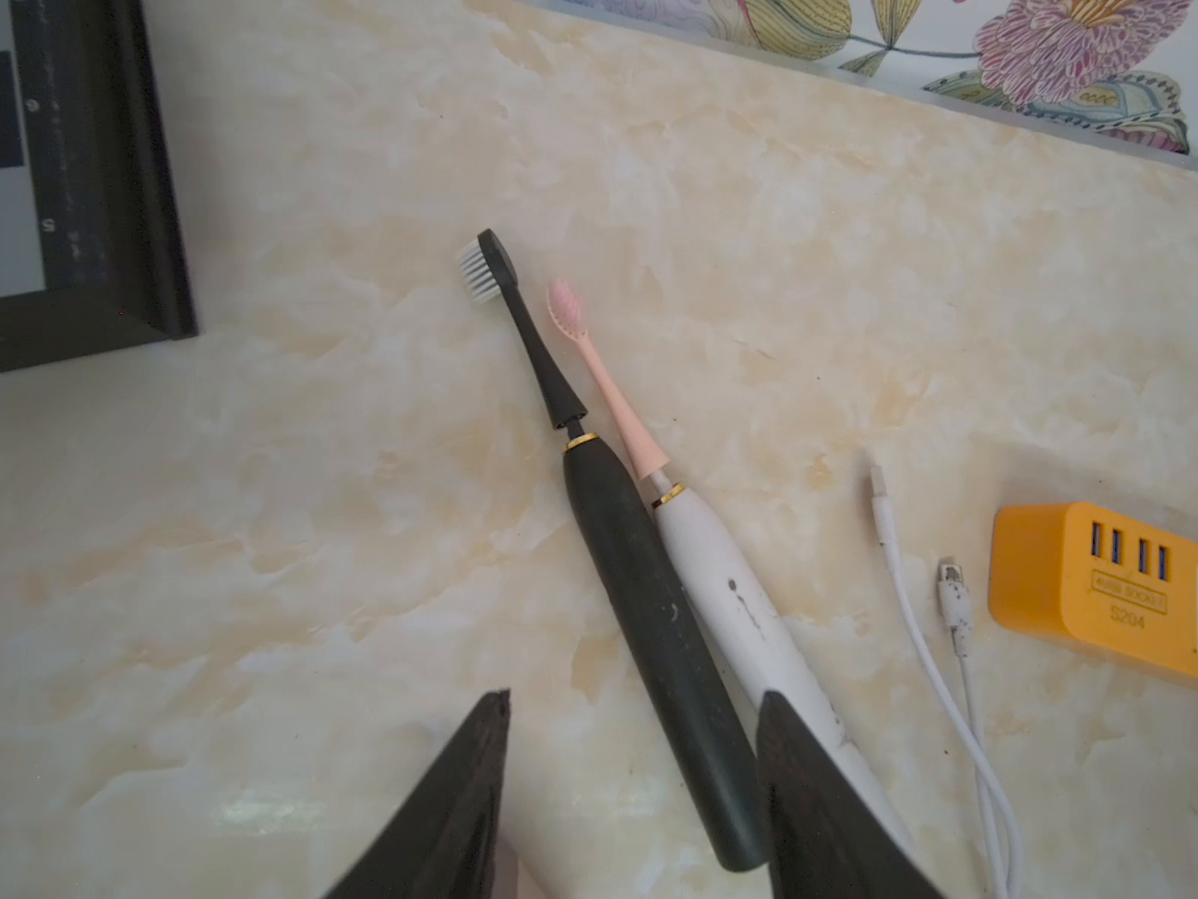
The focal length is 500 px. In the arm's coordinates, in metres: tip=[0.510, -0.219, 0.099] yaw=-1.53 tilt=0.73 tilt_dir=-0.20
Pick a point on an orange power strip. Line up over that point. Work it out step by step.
Orange power strip: at (1135, 592)
Where the gripper would land: (586, 653)
Offset right in the picture ≈ 0.203 m
Offset up in the picture ≈ 0.016 m
Picture right, in the arm's axes = (cos(yaw), sin(yaw)) = (cos(-1.53), sin(-1.53)) = (0.041, -0.999)
Picture up, in the arm's axes = (-sin(yaw), cos(yaw)) = (0.999, 0.041)
Move = offset right × picture right + offset up × picture up = 0.203 × (0.041, -0.999) + 0.016 × (0.999, 0.041) = (0.024, -0.202) m
New position = tip + move = (0.510, -0.219) + (0.024, -0.202) = (0.534, -0.421) m
Distance to move = √(0.024² + (-0.202)²) = 0.203 m
Lined up already (within 0.02 m)? 0.203 ≥ 0.02, so no
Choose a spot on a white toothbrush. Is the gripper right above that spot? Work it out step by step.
White toothbrush: at (731, 599)
Where the gripper would land: (586, 653)
Offset right in the picture ≈ 0.046 m
Offset up in the picture ≈ 0.016 m
Picture right, in the arm's axes = (cos(yaw), sin(yaw)) = (cos(-1.53), sin(-1.53)) = (0.041, -0.999)
Picture up, in the arm's axes = (-sin(yaw), cos(yaw)) = (0.999, 0.041)
Move = offset right × picture right + offset up × picture up = 0.046 × (0.041, -0.999) + 0.016 × (0.999, 0.041) = (0.018, -0.045) m
New position = tip + move = (0.510, -0.219) + (0.018, -0.045) = (0.528, -0.264) m
Distance to move = √(0.018² + (-0.045)²) = 0.048 m
Lined up (within 0.02 m)? 0.048 ≥ 0.02, so no
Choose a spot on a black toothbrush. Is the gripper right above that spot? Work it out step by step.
Black toothbrush: at (639, 592)
Where the gripper would land: (586, 653)
Offset right in the picture ≈ 0.015 m
Offset up in the picture ≈ 0.019 m
Picture right, in the arm's axes = (cos(yaw), sin(yaw)) = (cos(-1.53), sin(-1.53)) = (0.041, -0.999)
Picture up, in the arm's axes = (-sin(yaw), cos(yaw)) = (0.999, 0.041)
Move = offset right × picture right + offset up × picture up = 0.015 × (0.041, -0.999) + 0.019 × (0.999, 0.041) = (0.020, -0.014) m
New position = tip + move = (0.510, -0.219) + (0.020, -0.014) = (0.530, -0.233) m
Distance to move = √(0.020² + (-0.014)²) = 0.024 m
Lined up (within 0.02 m)? 0.024 ≥ 0.02, so no
